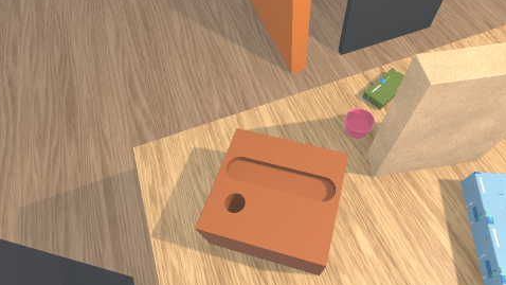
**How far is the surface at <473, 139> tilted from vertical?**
0 deg

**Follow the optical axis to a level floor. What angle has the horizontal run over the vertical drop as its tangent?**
32 deg

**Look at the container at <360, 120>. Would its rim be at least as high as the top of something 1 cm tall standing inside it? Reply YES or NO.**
YES

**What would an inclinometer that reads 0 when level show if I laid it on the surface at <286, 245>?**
0 deg

